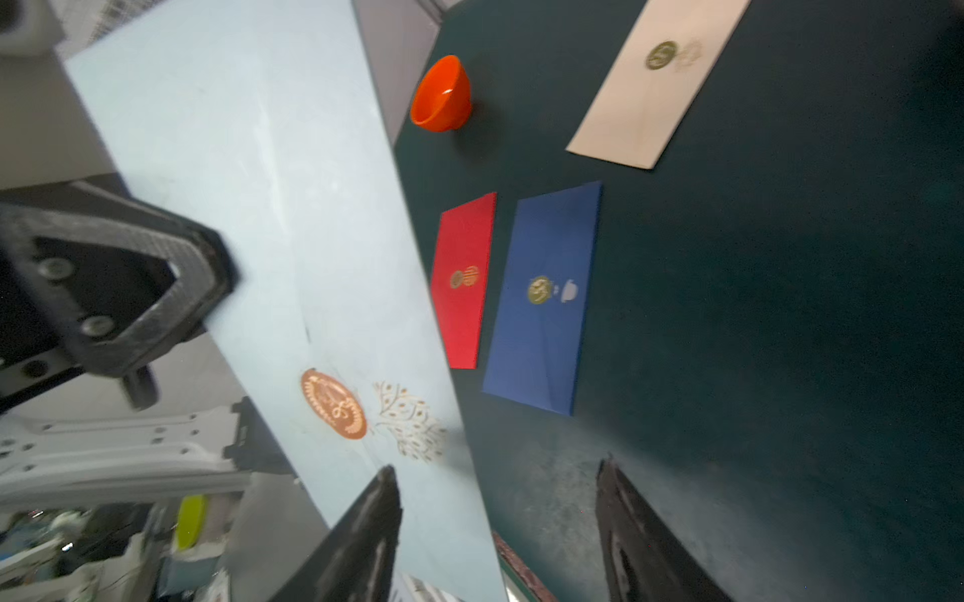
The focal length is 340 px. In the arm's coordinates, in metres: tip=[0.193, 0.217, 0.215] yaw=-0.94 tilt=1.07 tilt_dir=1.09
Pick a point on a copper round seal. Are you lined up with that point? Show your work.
Copper round seal: at (333, 402)
Spot straight below the gripper: (675, 476)
Offset right in the picture ≈ -0.063 m
Offset up in the picture ≈ 0.025 m
Picture right, in the arm's axes = (cos(yaw), sin(yaw)) = (cos(-0.94), sin(-0.94)) = (0.590, -0.808)
Picture up, in the arm's axes = (-sin(yaw), cos(yaw)) = (0.808, 0.590)
Move = offset right × picture right + offset up × picture up = -0.063 × (0.590, -0.808) + 0.025 × (0.808, 0.590) = (-0.017, 0.066) m
Goal = tip + move = (0.193, 0.217) + (-0.017, 0.066) = (0.176, 0.283) m
Distance to move = √((-0.017)² + 0.066²) = 0.068 m
Lined up (within 0.02 m)? 0.068 ≥ 0.02, so no
